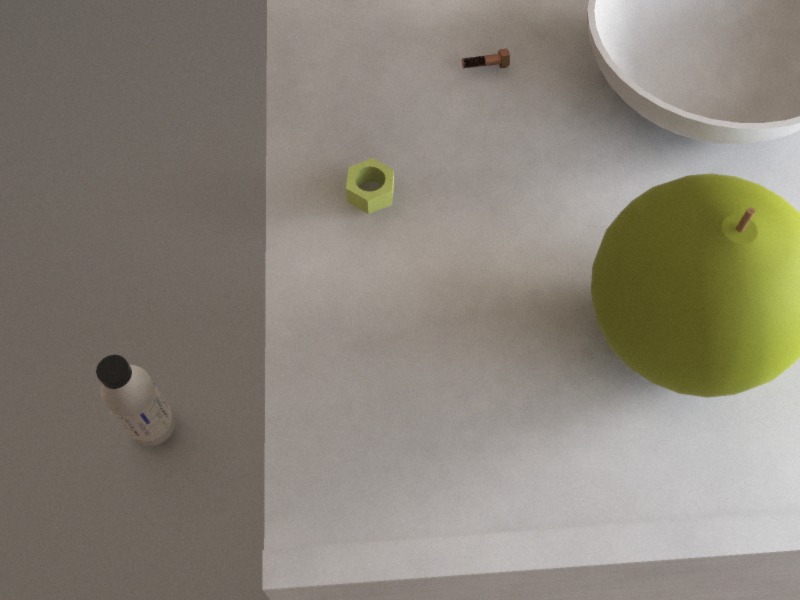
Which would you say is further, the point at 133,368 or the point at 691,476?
the point at 133,368

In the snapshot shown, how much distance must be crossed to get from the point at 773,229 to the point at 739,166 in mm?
111

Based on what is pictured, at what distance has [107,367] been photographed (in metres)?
0.812

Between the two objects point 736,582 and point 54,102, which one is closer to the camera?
point 736,582

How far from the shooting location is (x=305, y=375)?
12.97 inches

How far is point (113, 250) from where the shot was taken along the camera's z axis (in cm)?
105.0

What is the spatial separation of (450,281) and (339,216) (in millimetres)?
56

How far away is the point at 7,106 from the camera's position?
116.1 cm

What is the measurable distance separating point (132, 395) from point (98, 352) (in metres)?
0.178

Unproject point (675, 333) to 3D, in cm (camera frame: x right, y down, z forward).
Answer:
(8.9, 1.1, 27.6)

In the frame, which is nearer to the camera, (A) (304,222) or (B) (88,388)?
(A) (304,222)

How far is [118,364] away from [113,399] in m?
0.040

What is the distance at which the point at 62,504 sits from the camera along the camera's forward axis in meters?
0.899

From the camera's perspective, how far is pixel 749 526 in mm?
301

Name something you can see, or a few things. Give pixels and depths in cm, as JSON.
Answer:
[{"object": "bolt", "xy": [488, 60], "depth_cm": 39.9}, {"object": "nut", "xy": [370, 174], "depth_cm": 36.9}]

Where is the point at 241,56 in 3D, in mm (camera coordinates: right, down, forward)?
(-222, -341, 1203)

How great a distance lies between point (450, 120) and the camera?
390 mm

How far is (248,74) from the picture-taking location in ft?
3.893
